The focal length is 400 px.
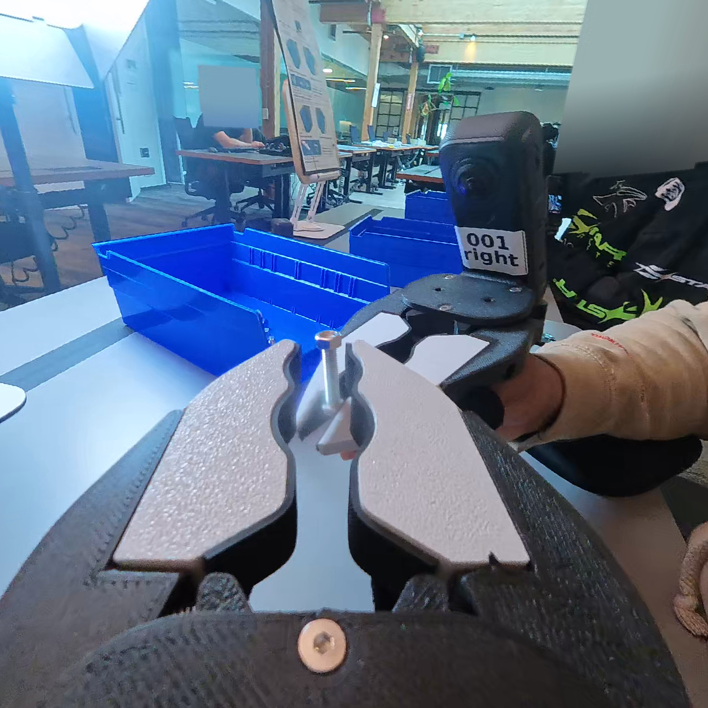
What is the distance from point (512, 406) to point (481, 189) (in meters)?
0.122

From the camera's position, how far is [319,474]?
315 mm

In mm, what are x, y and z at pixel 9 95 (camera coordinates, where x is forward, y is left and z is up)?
(530, 475, 352)

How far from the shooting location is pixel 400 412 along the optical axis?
0.095m

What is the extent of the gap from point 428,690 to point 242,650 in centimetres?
2.2

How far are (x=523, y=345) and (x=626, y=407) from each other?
0.170 m

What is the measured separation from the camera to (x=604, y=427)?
306 mm

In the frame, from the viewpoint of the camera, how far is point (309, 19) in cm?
112.5

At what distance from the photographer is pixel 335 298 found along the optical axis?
1.741 ft

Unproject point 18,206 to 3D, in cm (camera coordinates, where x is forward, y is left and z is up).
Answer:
(57.9, 51.2, 22.2)

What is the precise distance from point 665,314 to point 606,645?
0.374m

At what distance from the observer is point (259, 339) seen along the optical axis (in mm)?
341

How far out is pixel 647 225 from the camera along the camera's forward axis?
82.8 cm

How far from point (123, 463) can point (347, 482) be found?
0.251m

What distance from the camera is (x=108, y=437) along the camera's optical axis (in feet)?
1.052

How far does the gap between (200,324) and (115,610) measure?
1.197 feet

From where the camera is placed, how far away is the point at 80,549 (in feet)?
0.195

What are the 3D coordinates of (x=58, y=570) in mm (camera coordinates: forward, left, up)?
(56, 46, -34)
